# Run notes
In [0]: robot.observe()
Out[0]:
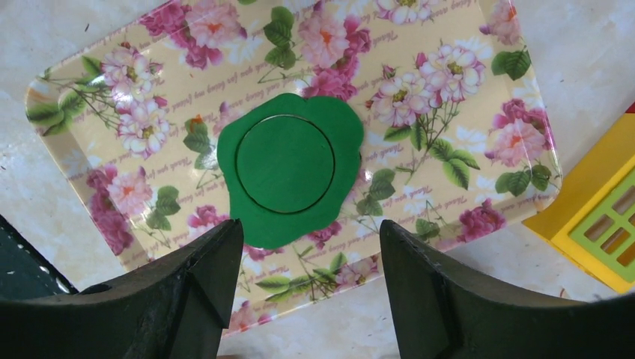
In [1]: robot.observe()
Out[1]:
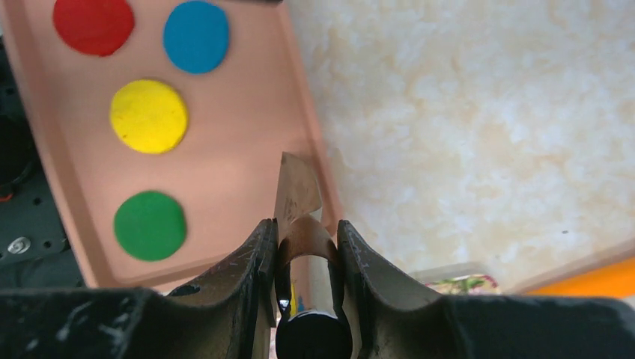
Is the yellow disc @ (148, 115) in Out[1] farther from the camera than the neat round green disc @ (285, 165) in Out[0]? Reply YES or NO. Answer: YES
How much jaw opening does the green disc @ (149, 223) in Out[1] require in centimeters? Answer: 6.4 cm
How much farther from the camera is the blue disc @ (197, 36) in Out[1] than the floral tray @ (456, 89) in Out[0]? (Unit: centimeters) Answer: 8.3 cm
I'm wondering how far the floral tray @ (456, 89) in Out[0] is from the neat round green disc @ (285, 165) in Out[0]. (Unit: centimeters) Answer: 12.1 cm
